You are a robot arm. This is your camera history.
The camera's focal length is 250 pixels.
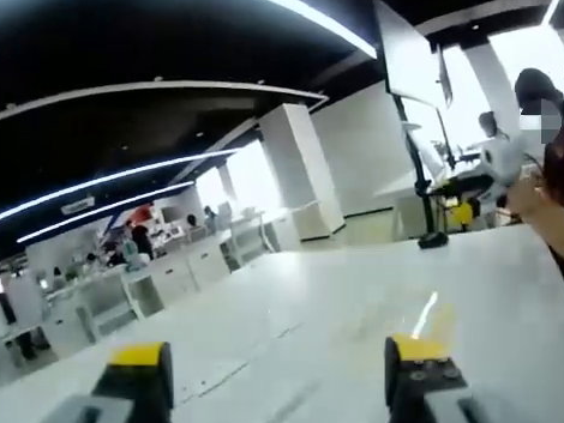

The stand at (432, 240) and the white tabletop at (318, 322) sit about 1.4 feet from each other.
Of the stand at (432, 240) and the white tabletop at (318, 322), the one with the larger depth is the stand.
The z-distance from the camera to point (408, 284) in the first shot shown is 1.7 feet.
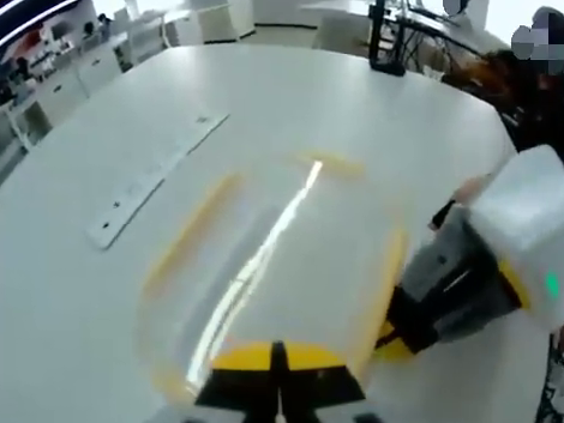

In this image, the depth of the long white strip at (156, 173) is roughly 1.1 feet.
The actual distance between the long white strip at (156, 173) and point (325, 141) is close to 0.8 feet.
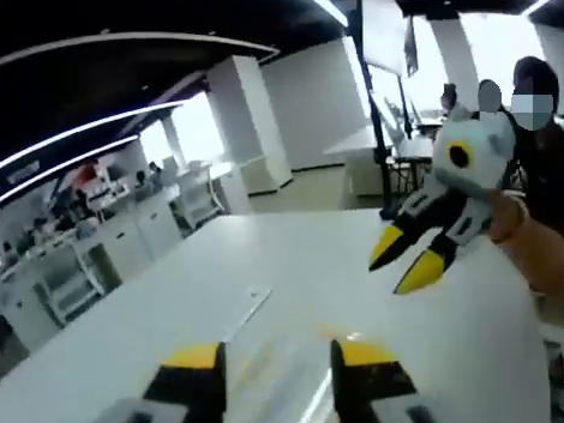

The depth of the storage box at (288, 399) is 1.0 feet.
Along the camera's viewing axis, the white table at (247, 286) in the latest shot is 2.0 feet out.
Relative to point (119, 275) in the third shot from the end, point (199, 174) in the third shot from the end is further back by 15.1 feet.
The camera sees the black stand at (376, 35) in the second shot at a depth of 2.4 feet.
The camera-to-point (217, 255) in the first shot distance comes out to 8.5 feet.
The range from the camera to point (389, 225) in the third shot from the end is 12.9 feet.
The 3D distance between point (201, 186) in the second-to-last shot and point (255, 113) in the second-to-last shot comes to 0.6 feet.
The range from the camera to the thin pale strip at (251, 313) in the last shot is 1.7 feet.
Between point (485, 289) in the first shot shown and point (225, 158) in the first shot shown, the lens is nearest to point (485, 289) in the first shot shown.
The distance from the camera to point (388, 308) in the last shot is 1.4 feet.
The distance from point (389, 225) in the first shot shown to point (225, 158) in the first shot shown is 14.3 feet.
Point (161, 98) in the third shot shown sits 16.4 feet from the camera.
